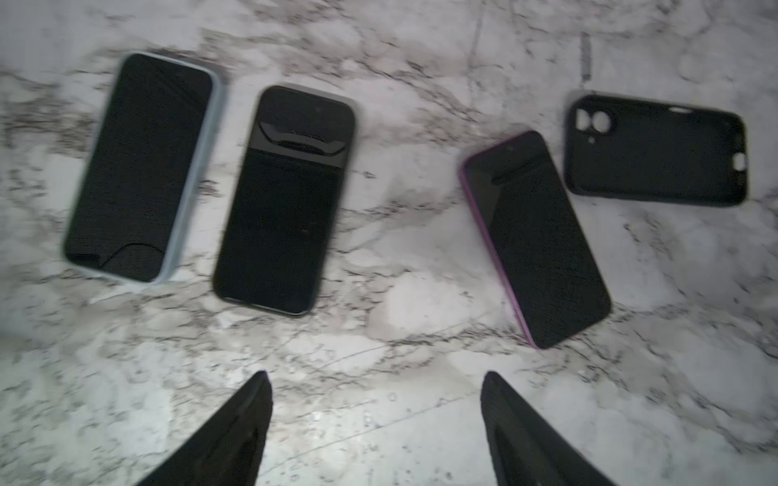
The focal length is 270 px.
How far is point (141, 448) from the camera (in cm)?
18.5
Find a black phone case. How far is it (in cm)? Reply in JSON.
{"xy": [665, 150], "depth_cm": 22.3}
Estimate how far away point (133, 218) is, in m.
0.187
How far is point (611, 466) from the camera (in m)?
0.203
